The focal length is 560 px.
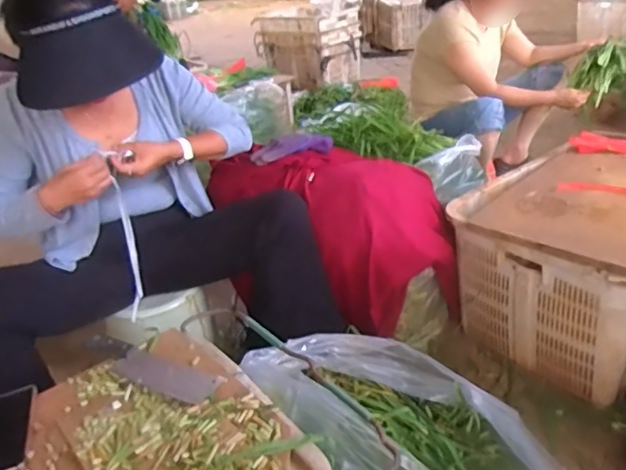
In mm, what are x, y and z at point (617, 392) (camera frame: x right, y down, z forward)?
(628, 322, 1143)

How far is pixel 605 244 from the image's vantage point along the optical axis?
101.5cm

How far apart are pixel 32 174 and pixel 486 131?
1.261 m

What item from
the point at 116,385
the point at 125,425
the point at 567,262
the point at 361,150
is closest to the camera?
the point at 125,425

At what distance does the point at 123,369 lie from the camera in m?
0.884

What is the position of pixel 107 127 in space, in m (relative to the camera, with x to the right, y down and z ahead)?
(-0.432, -0.227, 1.176)

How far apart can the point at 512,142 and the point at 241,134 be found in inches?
49.21

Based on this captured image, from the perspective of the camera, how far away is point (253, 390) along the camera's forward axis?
32.62 inches

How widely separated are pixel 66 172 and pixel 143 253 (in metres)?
0.278

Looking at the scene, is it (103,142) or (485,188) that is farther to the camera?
(485,188)

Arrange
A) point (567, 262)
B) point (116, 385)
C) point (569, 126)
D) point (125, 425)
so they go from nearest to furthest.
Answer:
1. point (125, 425)
2. point (116, 385)
3. point (567, 262)
4. point (569, 126)

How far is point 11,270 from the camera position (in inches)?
44.74

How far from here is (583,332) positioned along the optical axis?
43.14 inches

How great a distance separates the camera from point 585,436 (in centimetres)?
112.1

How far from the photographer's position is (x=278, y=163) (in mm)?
1309

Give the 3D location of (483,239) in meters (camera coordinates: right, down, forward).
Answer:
(0.376, 0.010, 1.218)

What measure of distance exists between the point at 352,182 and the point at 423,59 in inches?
35.87

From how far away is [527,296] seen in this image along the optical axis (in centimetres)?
117.5

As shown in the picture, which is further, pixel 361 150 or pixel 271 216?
pixel 361 150

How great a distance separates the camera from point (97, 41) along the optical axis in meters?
0.948

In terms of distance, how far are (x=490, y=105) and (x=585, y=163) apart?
16.31 inches

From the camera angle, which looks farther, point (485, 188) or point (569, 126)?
point (569, 126)

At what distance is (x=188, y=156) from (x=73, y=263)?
0.337 meters
